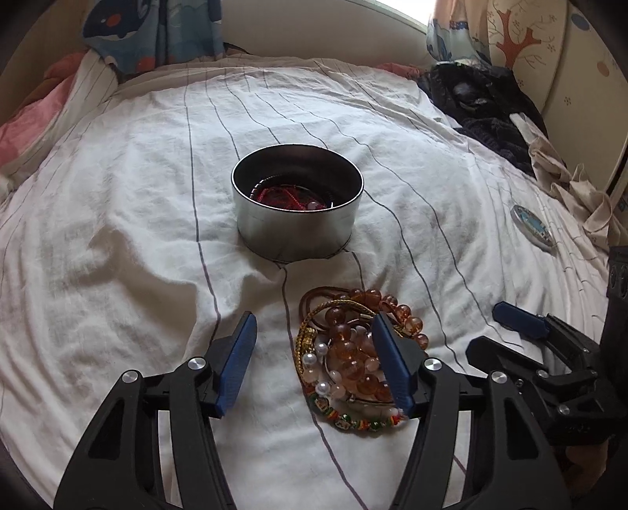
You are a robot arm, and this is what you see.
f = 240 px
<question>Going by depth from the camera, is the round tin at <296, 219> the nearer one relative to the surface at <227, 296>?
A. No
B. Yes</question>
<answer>A</answer>
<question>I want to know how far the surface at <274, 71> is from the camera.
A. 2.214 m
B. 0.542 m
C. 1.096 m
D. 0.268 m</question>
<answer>B</answer>
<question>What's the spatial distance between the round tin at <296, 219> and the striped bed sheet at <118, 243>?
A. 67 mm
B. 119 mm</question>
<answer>B</answer>
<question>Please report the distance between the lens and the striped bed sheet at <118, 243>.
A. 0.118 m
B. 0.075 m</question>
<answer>A</answer>
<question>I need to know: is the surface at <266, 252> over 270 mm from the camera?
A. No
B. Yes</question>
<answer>A</answer>
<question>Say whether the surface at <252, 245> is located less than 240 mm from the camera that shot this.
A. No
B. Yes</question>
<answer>B</answer>
